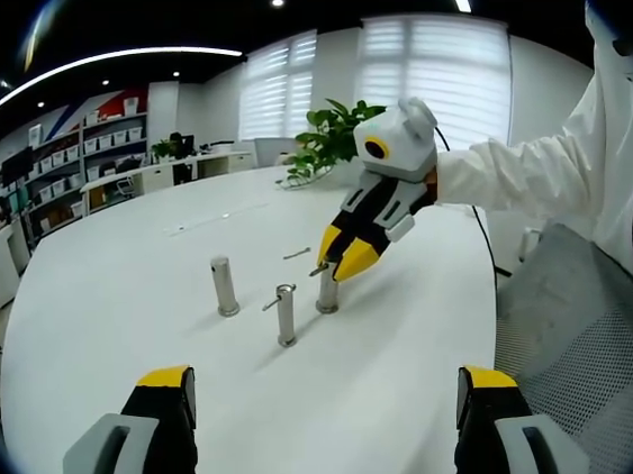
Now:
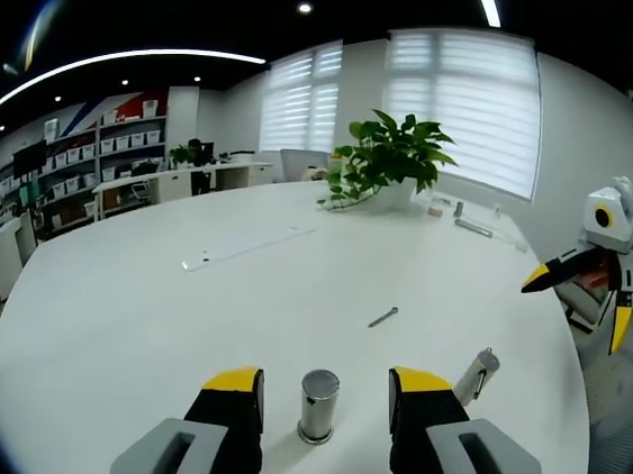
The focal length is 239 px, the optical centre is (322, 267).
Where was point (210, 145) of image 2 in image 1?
[191, 138]
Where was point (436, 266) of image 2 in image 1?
hidden
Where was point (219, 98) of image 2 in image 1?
[199, 91]
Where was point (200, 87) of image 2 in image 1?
[180, 81]
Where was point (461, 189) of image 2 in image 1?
hidden
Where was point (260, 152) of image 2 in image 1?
[239, 141]
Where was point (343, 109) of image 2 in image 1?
[317, 96]
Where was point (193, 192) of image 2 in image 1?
[175, 183]
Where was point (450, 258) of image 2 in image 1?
hidden
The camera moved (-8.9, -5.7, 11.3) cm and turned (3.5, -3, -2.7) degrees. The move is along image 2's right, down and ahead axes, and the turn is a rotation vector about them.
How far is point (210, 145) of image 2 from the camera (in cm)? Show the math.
In image 1: (191, 138)
Lens distortion: too large to triangulate
Depth ≈ 294.1 cm
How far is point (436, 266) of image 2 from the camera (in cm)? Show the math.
In image 1: hidden, so can't triangulate
Depth ≈ 40.7 cm
